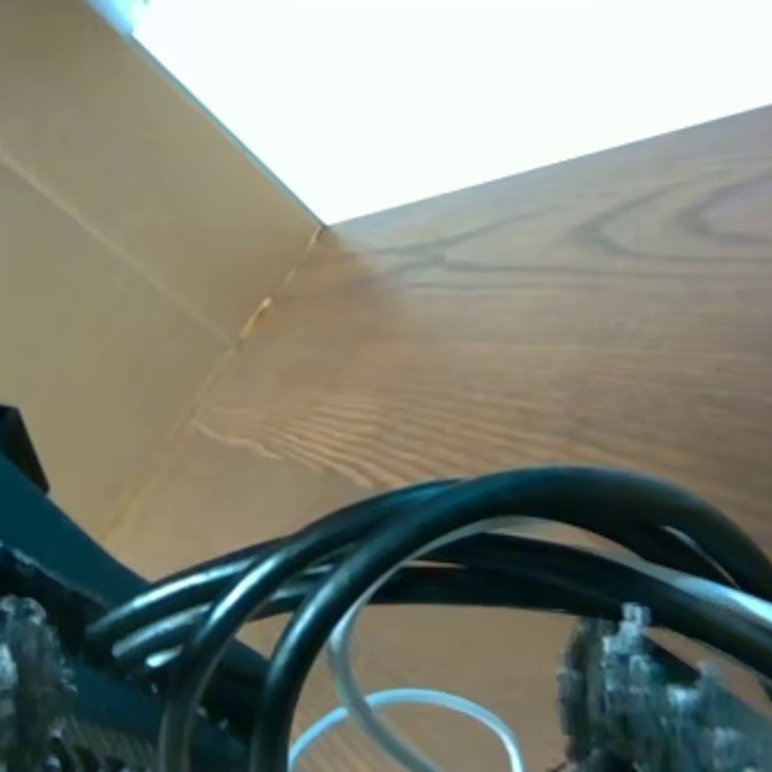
How big is the gap between the gripper tips and the wooden side board at column 715, row 309, in cm?
=> ~42.8 cm
